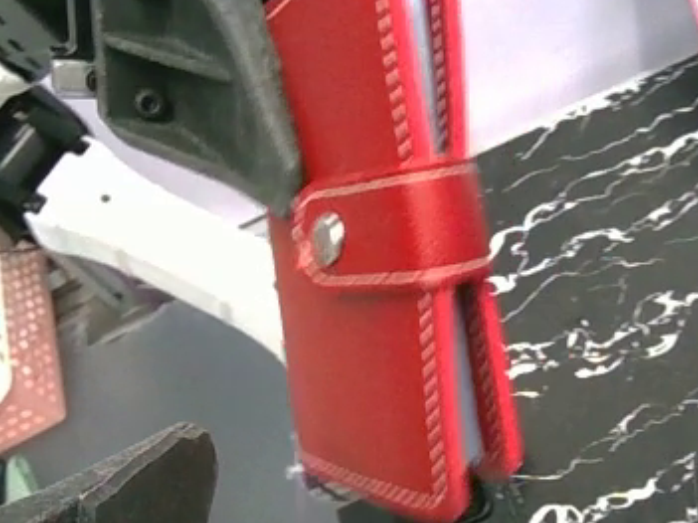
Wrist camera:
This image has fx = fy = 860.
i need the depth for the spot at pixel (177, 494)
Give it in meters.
0.135 m, roughly.

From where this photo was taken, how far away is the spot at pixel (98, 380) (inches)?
Roughly 33.8 in.

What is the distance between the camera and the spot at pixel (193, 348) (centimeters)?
It's 82.5 cm away.

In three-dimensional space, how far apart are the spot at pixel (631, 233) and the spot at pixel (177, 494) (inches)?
I get 23.5 in.

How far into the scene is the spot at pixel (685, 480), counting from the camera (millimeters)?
Depth: 527 mm.

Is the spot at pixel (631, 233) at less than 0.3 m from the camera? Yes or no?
no

